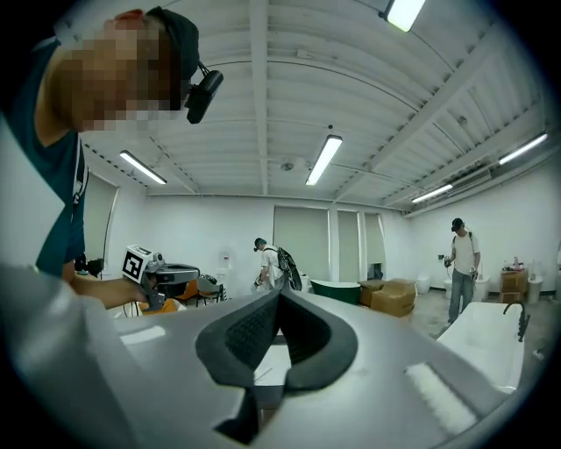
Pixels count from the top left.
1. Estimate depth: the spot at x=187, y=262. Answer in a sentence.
The image puts the spot at x=187, y=262 at a depth of 9.4 ft.
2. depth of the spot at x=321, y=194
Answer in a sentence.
The camera is separated from the spot at x=321, y=194 by 11.2 ft.
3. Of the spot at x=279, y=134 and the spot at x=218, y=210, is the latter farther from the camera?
Yep
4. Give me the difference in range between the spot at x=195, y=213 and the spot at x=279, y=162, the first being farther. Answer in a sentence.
Subtracting the depth of the spot at x=279, y=162 from that of the spot at x=195, y=213 gives 2.8 ft.
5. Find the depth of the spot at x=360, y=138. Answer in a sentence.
The distance from the camera to the spot at x=360, y=138 is 5.2 ft.
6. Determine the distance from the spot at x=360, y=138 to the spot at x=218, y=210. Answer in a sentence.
The Euclidean distance from the spot at x=360, y=138 to the spot at x=218, y=210 measures 11.2 ft.
